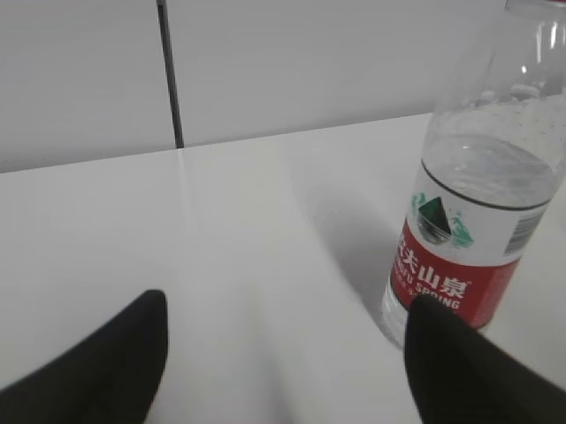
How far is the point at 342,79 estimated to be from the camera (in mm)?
475

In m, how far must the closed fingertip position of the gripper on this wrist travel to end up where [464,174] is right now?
0.11

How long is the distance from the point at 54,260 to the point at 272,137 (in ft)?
0.81

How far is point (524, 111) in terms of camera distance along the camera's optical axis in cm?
17.4

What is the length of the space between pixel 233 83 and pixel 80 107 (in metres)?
0.14

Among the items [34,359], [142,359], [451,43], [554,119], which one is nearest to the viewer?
[142,359]

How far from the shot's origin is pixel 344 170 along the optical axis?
42.4cm

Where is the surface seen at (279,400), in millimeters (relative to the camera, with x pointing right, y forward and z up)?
(-2, 231, -107)

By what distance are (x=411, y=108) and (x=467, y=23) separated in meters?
0.11

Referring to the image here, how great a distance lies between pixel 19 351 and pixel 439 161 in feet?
0.82

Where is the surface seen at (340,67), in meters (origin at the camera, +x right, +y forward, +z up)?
(0.062, 0.466, 0.138)

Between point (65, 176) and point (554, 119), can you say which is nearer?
point (554, 119)

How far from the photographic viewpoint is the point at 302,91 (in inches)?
18.37

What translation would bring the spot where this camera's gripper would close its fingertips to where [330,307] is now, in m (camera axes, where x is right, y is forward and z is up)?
(0.029, 0.163, -0.041)

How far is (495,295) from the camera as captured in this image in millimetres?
221

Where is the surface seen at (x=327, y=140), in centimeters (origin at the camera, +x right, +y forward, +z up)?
(4.9, 47.5, 6.2)

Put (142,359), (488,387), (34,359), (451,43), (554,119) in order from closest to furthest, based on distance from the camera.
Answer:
(488,387)
(142,359)
(554,119)
(34,359)
(451,43)

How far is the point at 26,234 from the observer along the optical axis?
0.34m

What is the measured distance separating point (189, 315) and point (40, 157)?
0.831 ft

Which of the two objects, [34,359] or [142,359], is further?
[34,359]

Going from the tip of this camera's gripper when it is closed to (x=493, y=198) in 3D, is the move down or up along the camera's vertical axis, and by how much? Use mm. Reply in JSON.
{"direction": "up", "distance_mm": 31}

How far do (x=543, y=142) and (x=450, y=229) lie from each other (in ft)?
0.17

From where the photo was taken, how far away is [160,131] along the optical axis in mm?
438

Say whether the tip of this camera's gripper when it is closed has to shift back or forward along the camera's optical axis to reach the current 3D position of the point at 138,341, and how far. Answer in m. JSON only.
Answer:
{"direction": "back", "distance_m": 0.024}

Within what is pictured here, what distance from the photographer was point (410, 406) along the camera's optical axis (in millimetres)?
230

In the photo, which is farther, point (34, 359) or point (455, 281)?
point (34, 359)

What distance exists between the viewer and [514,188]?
182 mm
